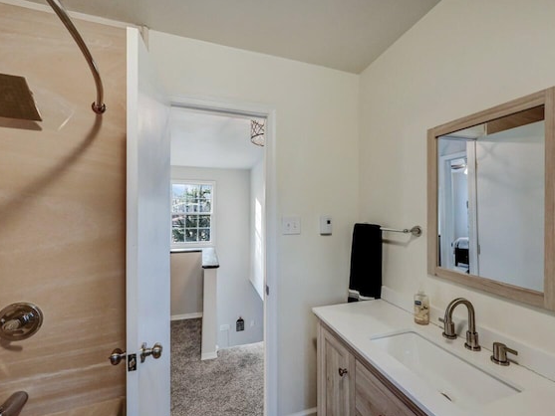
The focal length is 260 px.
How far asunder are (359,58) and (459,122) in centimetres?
85

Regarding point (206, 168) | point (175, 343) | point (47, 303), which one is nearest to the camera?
point (47, 303)

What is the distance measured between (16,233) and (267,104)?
1.39 m

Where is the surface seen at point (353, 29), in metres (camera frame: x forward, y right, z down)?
(1.40, 0.41, -0.97)

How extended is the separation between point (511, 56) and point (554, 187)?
51 cm

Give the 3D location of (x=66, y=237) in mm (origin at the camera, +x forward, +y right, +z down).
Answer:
(1288, -986, 138)

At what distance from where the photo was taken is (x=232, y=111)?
1590 mm

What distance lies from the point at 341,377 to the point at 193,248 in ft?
15.1

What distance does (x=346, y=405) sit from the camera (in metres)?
1.15

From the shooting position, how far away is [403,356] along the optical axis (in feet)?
3.87

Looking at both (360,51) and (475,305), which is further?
(360,51)

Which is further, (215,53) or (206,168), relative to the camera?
(206,168)

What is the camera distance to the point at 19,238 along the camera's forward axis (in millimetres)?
1236

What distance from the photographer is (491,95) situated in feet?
3.24

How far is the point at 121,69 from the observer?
1.38m

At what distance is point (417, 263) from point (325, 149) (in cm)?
90

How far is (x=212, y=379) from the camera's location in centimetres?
239

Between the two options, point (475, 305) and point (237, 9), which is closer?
point (475, 305)

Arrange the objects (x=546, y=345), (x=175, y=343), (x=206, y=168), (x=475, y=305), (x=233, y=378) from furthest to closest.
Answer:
(x=206, y=168) > (x=175, y=343) > (x=233, y=378) > (x=475, y=305) > (x=546, y=345)

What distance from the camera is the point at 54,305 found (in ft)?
4.17

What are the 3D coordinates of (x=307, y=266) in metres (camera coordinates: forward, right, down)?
(1.70, 0.20, 0.38)

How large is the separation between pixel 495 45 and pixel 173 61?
1528 millimetres

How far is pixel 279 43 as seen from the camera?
153 cm
